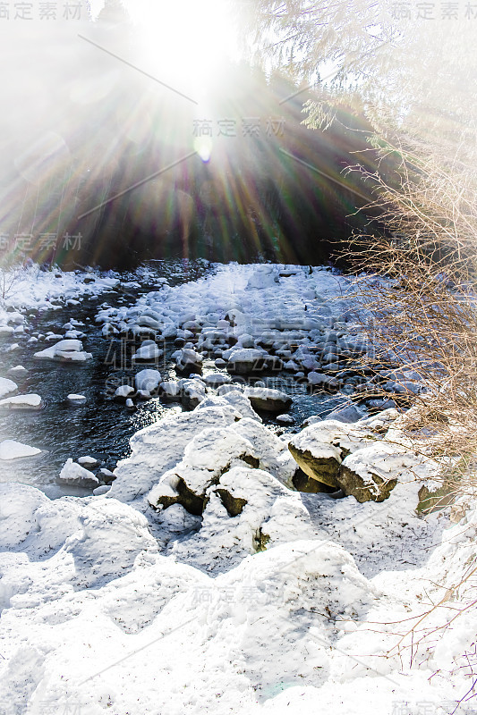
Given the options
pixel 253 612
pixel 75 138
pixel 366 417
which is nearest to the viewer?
pixel 253 612

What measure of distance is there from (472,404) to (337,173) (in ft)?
68.4

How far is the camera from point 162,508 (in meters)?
3.00

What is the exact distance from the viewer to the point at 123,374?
630cm

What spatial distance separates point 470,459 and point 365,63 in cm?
436

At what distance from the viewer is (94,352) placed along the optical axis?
716cm

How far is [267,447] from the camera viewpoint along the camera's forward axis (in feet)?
12.0

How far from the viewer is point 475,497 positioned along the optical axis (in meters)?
1.78

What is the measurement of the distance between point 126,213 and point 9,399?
1403cm

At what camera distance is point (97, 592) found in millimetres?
2189

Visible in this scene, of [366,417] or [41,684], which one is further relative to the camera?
[366,417]

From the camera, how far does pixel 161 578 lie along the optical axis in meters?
2.18

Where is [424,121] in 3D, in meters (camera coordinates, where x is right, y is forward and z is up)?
(1.98, 4.00, 2.52)

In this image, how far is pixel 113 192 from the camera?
55.0ft

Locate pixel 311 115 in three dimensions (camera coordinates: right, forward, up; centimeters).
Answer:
(99, 509, 327)

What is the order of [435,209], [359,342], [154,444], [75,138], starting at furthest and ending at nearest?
[75,138], [359,342], [154,444], [435,209]

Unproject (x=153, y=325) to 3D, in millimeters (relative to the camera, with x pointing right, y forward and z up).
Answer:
(-1990, 8820, 744)

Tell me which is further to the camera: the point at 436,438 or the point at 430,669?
the point at 436,438

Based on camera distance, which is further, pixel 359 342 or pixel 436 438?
pixel 359 342

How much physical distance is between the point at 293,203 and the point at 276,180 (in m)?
1.81

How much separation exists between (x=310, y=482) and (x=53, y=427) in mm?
3264

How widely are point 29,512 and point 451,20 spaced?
5544mm

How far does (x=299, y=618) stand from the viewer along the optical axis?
1780 mm
